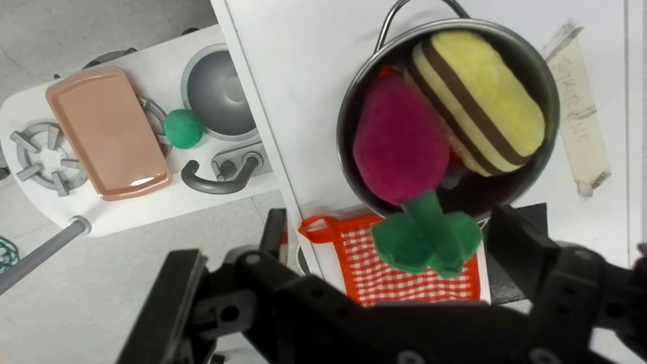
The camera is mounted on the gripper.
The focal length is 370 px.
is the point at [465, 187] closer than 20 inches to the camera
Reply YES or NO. YES
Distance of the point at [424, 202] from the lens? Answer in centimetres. 18.6 centimetres
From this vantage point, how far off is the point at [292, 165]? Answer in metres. 0.276 metres
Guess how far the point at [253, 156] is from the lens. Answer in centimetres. 64.9 centimetres
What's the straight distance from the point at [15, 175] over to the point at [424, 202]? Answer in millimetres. 814 millimetres
